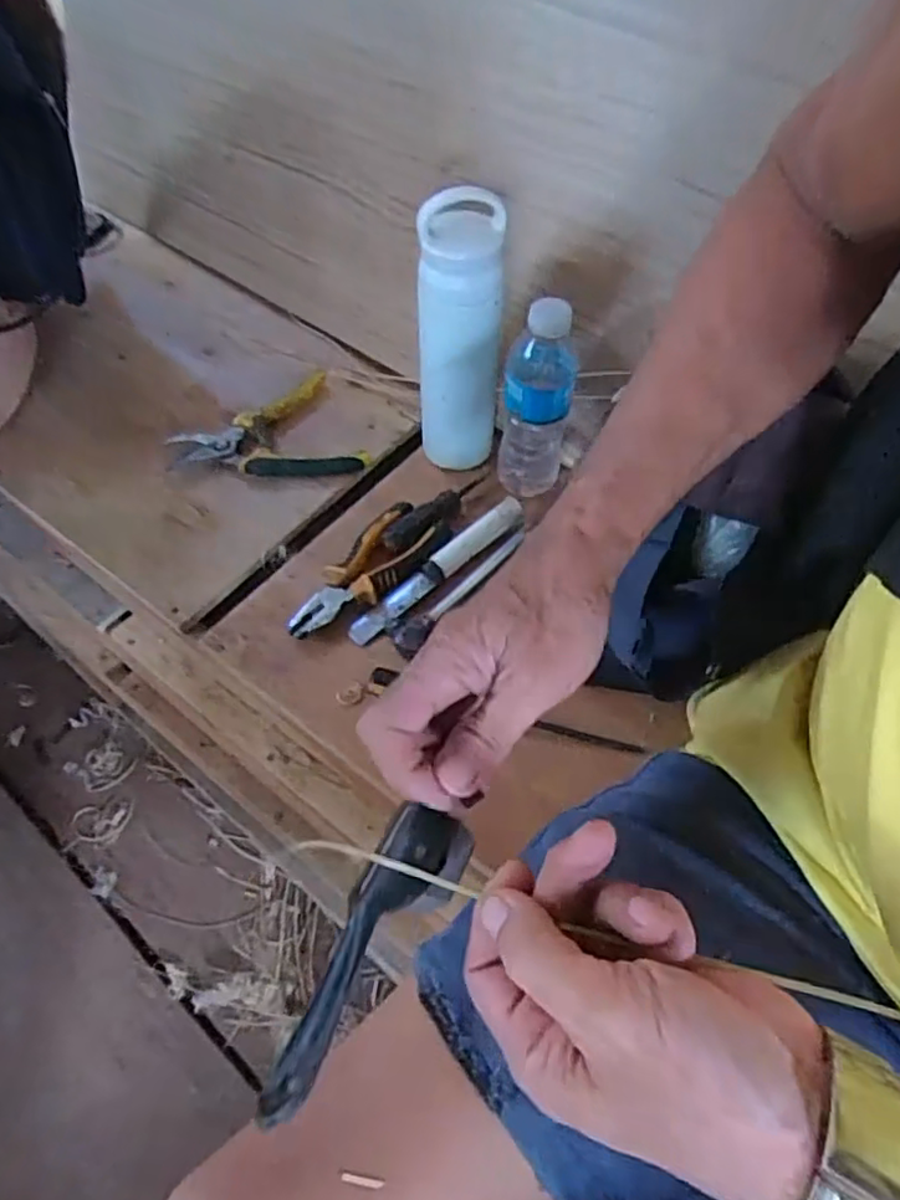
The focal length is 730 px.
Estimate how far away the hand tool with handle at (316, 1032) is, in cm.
28.5
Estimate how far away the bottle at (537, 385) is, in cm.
59.9
